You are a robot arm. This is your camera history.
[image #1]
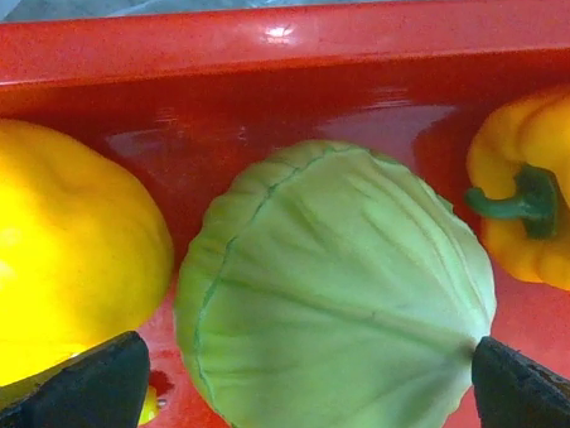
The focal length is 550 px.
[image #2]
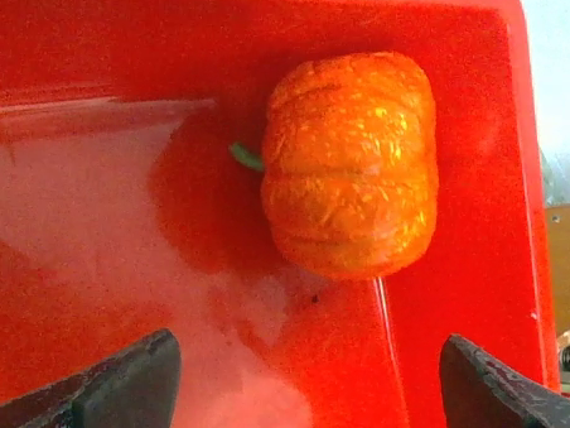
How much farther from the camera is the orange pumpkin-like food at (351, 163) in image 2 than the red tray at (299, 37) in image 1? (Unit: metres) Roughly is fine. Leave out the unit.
0.02
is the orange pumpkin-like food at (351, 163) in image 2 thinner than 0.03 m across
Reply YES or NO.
NO
